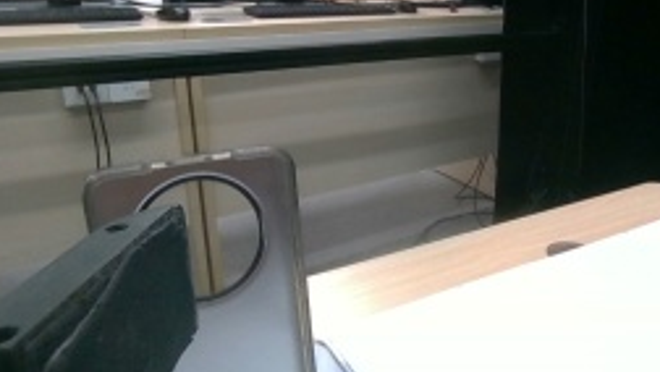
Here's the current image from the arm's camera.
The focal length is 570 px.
Pixel <404, 182> lies at roughly 2.4 meters from the camera.
Pixel <567, 242> appears at a camera distance of 0.5 meters.
Of the case near <223, 334> and pixel <546, 158>, the more remote from the camera is pixel <546, 158>.
Pixel <430, 48> appears at a camera distance of 1.3 meters.
The depth at pixel <512, 100> is 1.4 meters.
With pixel <501, 43> set to zero depth, pixel <477, 208> sits at 0.8 meters.
The segment joining the case near <223, 334> and pixel <477, 208> has a length of 2.0 meters.
